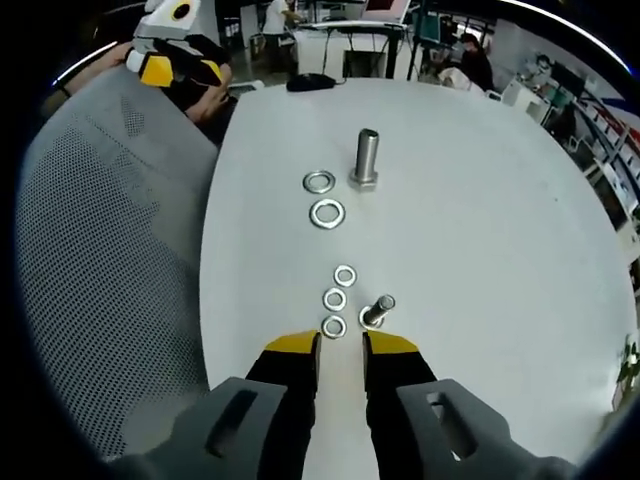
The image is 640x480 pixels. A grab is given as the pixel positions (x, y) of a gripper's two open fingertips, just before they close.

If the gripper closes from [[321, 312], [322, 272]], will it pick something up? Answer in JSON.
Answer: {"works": false, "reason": "misses"}

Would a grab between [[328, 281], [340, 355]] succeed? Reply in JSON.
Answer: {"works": false, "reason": "misses"}

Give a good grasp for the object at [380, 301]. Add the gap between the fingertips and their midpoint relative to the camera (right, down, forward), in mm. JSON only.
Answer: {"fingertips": [[368, 335], [386, 293]], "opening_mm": 31, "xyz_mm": [30, 49, 130]}

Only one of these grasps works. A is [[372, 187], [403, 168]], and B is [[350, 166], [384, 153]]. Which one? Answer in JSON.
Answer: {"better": "B", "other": "misses"}

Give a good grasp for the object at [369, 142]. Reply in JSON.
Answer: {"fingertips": [[344, 152], [388, 162]]}

